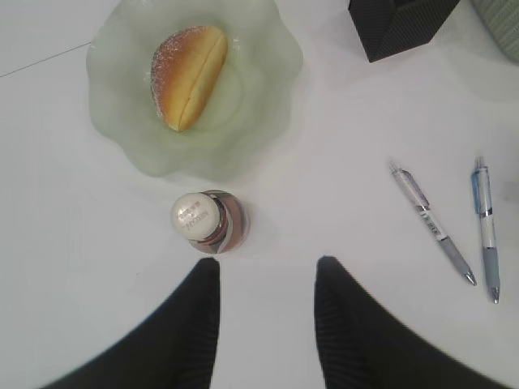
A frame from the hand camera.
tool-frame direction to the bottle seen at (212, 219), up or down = down
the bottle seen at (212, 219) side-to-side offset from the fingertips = left: 3.6 cm
